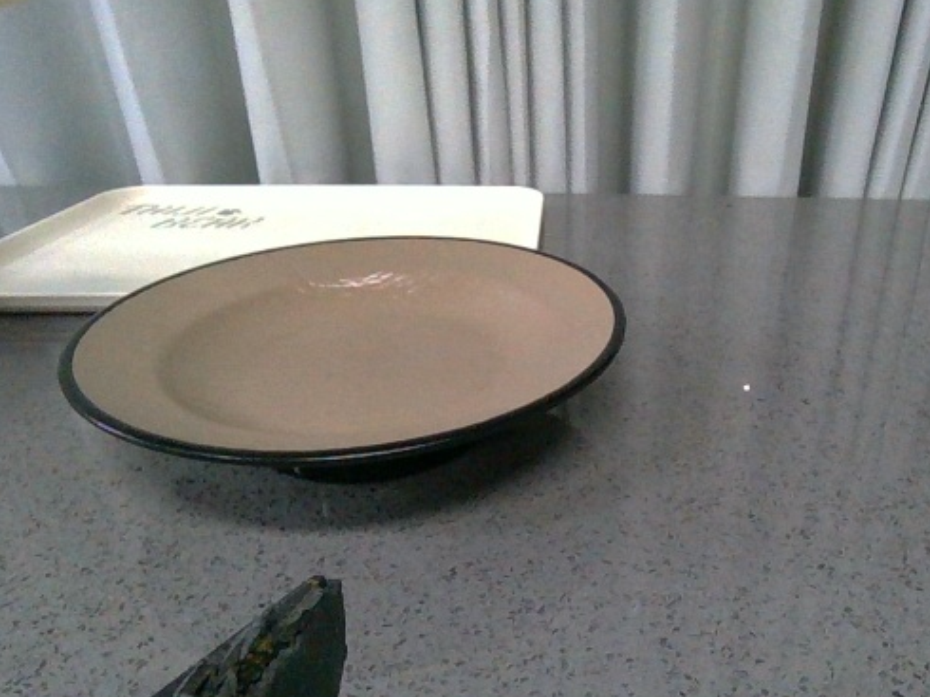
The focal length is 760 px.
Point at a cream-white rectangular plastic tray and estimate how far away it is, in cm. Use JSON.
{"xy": [126, 240], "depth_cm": 56.2}
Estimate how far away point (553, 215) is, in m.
0.631
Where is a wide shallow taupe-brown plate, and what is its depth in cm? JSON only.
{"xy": [367, 350], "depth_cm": 36.2}
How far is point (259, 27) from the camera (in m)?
0.635
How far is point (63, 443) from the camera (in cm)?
32.2
